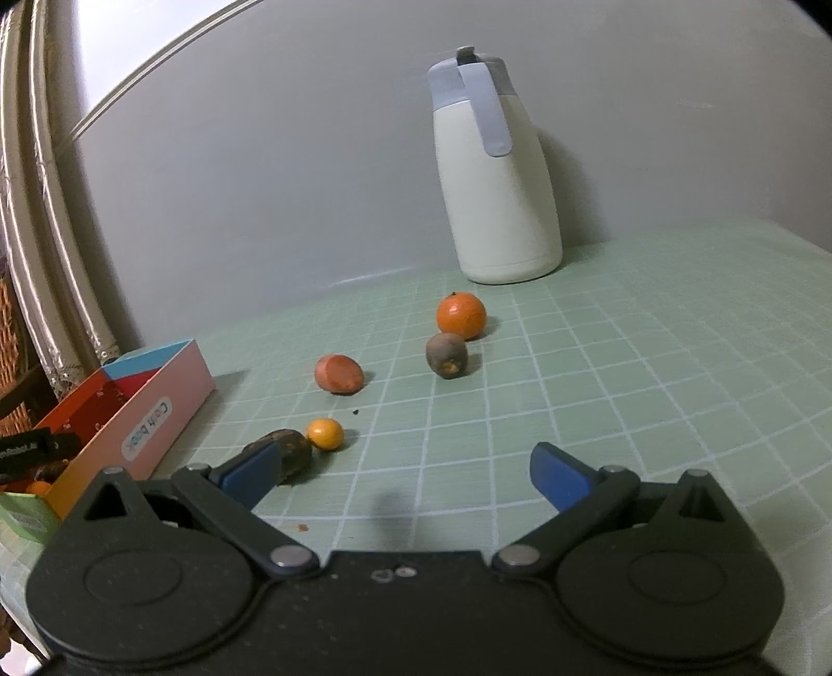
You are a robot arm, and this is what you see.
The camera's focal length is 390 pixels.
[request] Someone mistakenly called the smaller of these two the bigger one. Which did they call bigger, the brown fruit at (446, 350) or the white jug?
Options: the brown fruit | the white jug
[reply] the brown fruit
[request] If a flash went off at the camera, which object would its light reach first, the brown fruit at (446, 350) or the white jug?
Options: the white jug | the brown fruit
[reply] the brown fruit
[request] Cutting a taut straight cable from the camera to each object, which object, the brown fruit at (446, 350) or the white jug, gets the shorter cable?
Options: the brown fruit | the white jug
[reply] the brown fruit
